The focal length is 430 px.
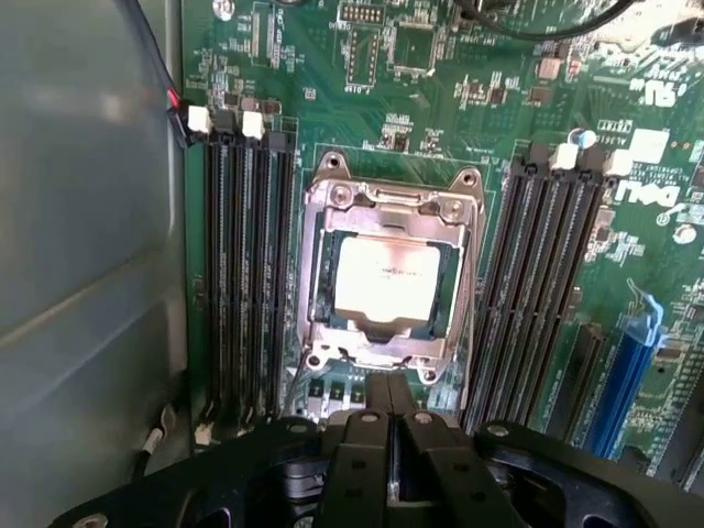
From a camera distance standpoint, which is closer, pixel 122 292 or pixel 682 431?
pixel 122 292

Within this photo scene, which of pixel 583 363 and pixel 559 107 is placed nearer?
pixel 559 107

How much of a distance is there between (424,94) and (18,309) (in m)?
0.150

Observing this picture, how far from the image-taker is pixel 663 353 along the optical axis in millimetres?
200

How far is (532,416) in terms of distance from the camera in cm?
21.4

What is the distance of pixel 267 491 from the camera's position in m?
0.094

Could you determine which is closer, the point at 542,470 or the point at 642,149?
the point at 542,470

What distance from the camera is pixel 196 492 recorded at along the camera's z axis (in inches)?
3.15

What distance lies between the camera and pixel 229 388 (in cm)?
21.9

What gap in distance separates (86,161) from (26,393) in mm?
66

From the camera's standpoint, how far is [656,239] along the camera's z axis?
0.182 meters

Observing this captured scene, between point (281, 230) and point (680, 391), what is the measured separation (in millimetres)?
204

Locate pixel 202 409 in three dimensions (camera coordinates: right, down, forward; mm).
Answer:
(-76, 72, 219)

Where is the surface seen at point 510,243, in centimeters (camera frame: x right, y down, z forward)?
(6.8, -1.1, 18.3)

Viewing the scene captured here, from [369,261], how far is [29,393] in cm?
12.3

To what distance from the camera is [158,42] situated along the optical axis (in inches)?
6.21

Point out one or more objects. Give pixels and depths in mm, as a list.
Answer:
- cpu (385, 282): 187 mm

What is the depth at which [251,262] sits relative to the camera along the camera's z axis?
194 millimetres
